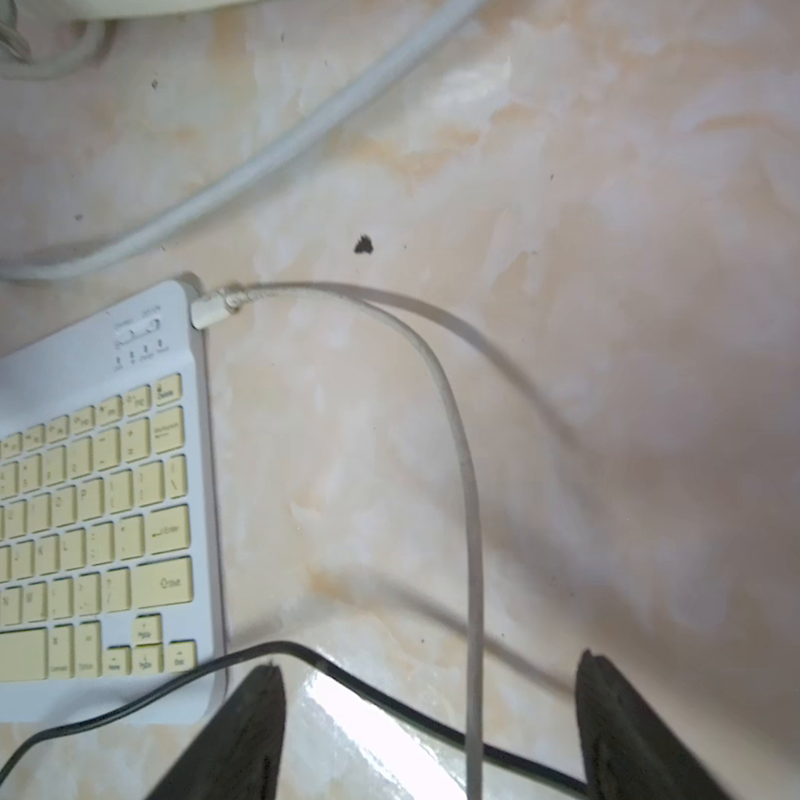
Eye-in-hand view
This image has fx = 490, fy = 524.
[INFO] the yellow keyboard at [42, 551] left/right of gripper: Left
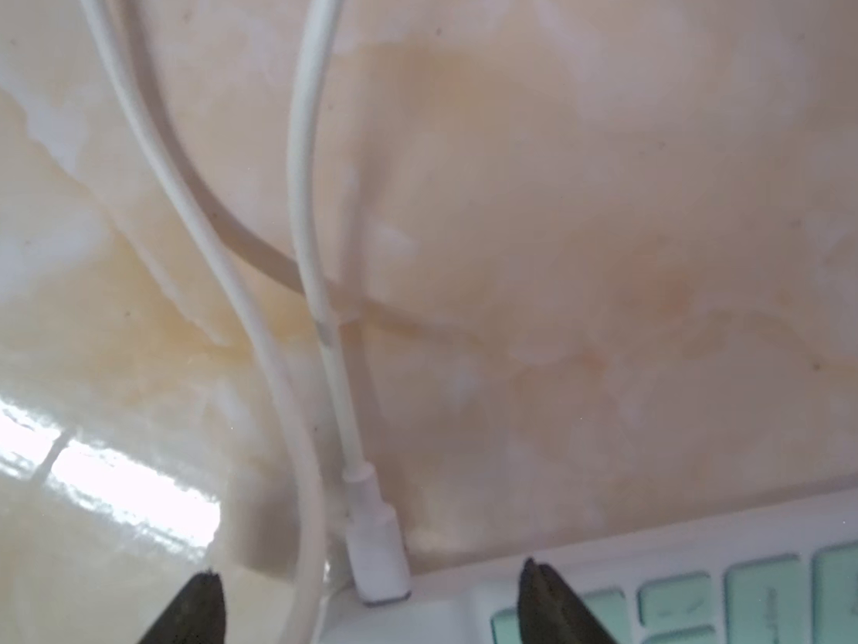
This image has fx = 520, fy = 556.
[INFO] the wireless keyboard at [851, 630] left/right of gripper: Right
